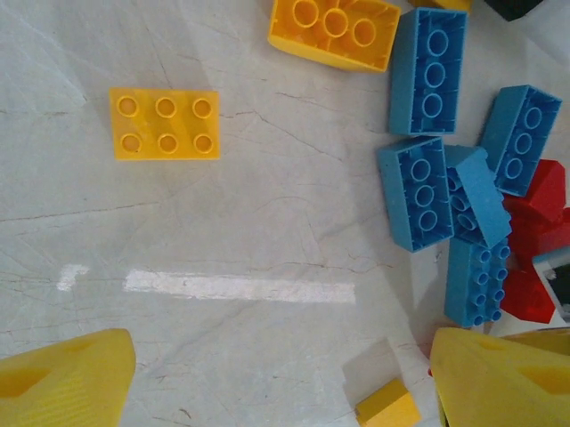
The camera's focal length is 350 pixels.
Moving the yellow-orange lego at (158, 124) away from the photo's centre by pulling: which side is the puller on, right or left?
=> Left
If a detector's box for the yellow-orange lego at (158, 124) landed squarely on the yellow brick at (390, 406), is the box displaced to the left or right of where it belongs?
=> Right
